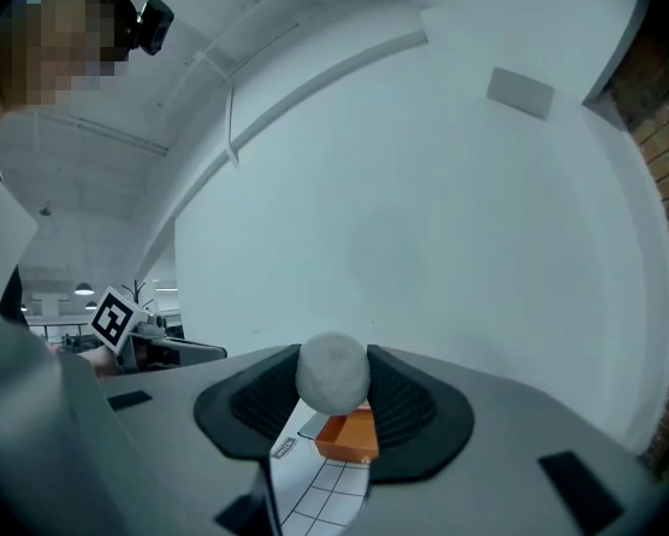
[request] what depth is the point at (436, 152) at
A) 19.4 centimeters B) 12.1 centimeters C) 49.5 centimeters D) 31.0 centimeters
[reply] C
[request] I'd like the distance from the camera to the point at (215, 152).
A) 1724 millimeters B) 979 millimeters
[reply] B
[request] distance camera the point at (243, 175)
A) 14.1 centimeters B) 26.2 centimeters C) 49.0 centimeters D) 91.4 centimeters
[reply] D
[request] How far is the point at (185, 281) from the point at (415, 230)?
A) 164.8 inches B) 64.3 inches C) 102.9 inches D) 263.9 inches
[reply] B
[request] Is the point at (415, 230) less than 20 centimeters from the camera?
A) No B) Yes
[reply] A
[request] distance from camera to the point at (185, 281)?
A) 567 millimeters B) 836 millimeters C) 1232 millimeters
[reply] C
